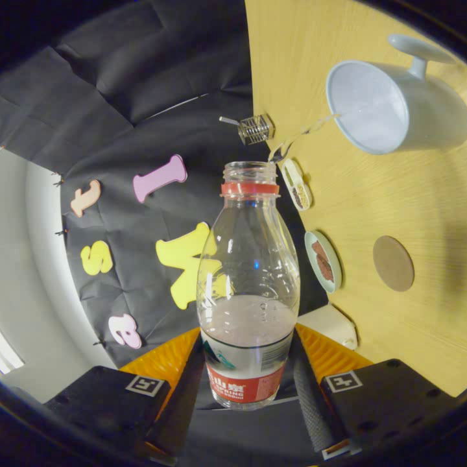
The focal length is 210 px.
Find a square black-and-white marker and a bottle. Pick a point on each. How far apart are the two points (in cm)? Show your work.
Square black-and-white marker: pixel (343, 381), depth ≈ 6.1 cm
Bottle: pixel (248, 271), depth ≈ 9.8 cm
Difference across the image ≈ 6.3 cm
Depth difference = 9.8 − 6.1 = 3.7 cm
Distance = √(difference across the image² + depth difference²) = √(6.3² + 3.7²) = 7.3 cm
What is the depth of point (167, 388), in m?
0.065
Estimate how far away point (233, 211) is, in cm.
10.2
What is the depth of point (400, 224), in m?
0.246
